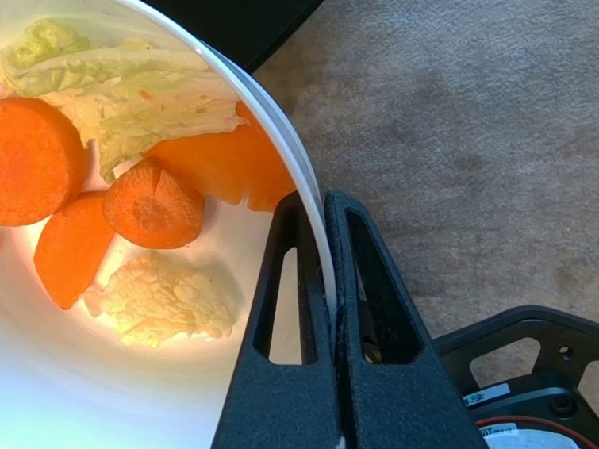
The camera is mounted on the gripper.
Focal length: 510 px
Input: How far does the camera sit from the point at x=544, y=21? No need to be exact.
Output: roughly 679 millimetres
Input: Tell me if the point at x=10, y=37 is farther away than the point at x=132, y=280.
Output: no
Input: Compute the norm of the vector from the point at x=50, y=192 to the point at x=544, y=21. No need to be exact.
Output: roughly 724 millimetres
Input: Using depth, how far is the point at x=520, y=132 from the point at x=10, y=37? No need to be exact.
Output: roughly 718 millimetres
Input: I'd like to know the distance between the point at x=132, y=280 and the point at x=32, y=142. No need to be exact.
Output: roughly 45 millimetres
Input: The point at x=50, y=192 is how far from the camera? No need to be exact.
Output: roughly 125 millimetres
